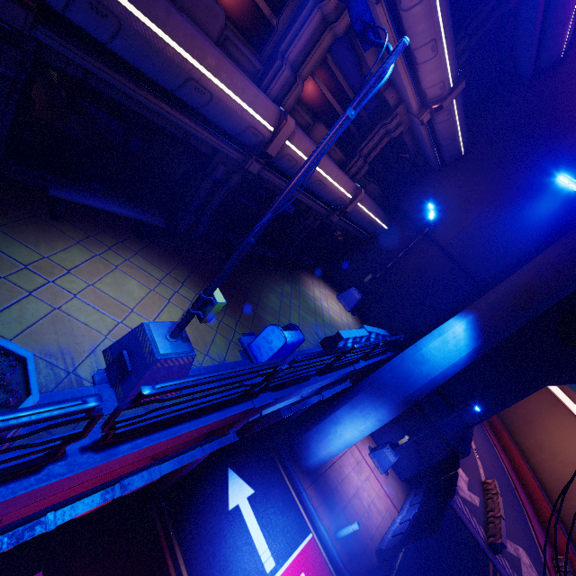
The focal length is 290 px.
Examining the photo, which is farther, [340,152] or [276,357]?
[340,152]

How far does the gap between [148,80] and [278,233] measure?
7.60 metres

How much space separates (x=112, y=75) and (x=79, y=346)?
15.7 ft

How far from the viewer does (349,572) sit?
9.71 metres

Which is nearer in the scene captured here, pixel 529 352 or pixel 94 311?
pixel 94 311

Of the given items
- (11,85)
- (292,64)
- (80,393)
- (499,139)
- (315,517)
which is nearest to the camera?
(80,393)

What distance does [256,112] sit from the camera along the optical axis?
6.75m

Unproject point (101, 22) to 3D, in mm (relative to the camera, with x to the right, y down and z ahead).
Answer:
(-2857, -4055, 4406)

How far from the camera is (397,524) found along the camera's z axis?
482 inches

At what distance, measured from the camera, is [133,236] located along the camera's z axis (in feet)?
24.9

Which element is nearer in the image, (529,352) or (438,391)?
(529,352)

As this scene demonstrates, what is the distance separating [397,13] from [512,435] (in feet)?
135

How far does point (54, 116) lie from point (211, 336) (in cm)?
560

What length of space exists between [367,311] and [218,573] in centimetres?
1197

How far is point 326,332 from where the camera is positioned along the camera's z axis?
448 inches

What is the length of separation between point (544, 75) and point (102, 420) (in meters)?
19.2

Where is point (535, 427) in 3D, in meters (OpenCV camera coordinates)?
(26.76, 15.10, 31.08)

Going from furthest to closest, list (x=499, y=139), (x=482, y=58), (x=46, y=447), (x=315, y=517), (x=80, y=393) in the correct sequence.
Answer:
(x=499, y=139) > (x=482, y=58) > (x=315, y=517) > (x=80, y=393) > (x=46, y=447)

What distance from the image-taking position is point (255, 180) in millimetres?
9703

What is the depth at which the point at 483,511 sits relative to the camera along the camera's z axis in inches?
755

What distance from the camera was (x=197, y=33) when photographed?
5211mm

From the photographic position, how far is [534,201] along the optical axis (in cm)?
1266

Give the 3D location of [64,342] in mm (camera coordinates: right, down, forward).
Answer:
(-3519, 857, 4531)
